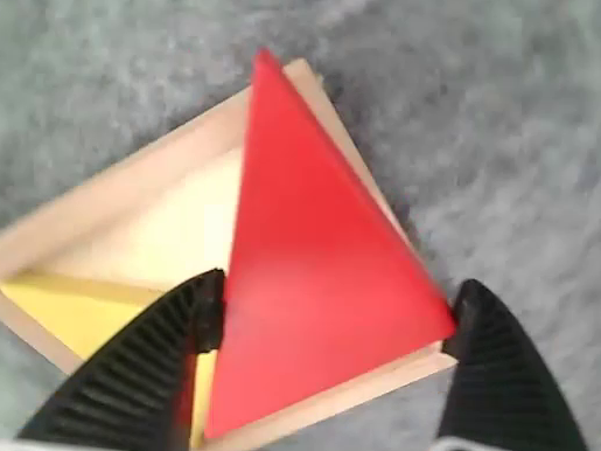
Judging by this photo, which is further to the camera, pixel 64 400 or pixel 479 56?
pixel 479 56

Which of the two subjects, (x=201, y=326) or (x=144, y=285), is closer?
(x=201, y=326)

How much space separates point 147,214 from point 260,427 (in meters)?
0.096

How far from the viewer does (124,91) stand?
0.139 metres

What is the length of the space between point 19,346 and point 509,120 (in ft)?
0.579

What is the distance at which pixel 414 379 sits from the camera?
0.191m

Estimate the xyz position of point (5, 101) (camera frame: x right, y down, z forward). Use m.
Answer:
(-0.079, -0.033, 0.138)

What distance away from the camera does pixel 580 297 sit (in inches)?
7.31

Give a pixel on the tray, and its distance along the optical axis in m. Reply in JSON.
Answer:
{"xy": [82, 215], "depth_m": 0.151}

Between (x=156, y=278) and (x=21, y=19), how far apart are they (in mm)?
83

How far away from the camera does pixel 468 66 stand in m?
0.139

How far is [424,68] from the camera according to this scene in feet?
0.457

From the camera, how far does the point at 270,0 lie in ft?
0.421

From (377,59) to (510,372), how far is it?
0.083 m

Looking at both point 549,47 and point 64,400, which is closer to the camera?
point 64,400

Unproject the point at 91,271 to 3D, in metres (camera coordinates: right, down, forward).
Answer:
(-0.066, 0.014, 0.165)

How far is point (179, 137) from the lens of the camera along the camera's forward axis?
0.456ft

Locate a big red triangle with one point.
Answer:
(308, 276)

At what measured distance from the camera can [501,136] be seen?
15.1 cm
